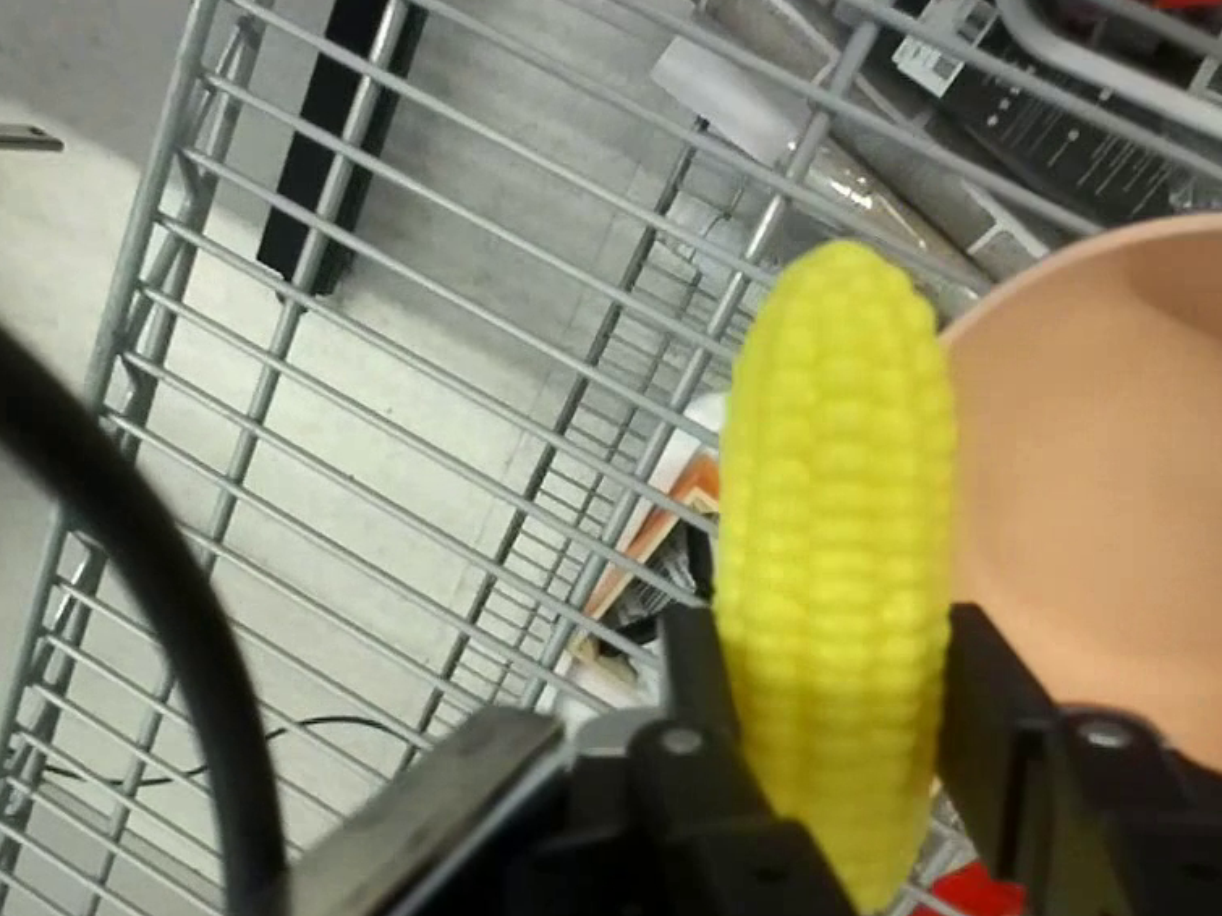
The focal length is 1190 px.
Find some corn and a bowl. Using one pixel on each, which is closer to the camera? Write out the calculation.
Corn: at (835, 468), depth ≈ 14.6 cm
Bowl: at (1193, 484), depth ≈ 25.5 cm
Comparison: 14.6 < 25.5
Closer to the camera: corn
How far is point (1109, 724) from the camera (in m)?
0.129
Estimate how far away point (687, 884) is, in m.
0.099
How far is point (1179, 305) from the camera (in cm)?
22.8
